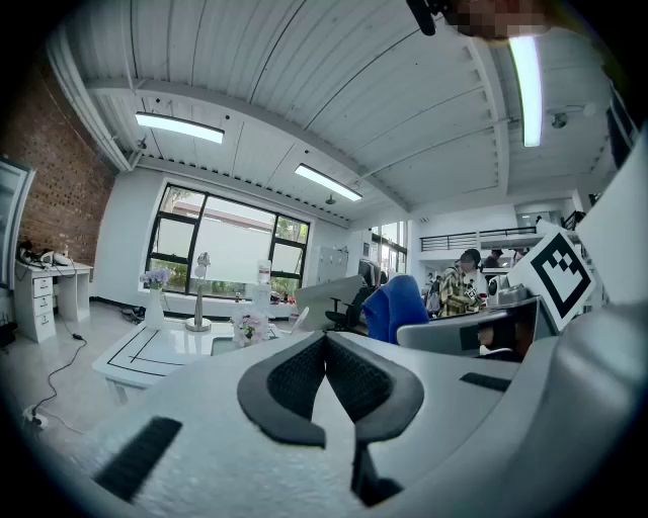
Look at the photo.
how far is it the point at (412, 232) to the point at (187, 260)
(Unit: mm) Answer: 8295 mm.
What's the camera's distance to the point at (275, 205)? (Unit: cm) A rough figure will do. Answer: 339 cm.
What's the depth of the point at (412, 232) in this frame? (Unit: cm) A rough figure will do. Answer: 675 cm.
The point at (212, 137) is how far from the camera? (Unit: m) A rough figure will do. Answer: 1.24 m.
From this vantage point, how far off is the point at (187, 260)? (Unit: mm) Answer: 2509 mm.
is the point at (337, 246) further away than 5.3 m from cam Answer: No.
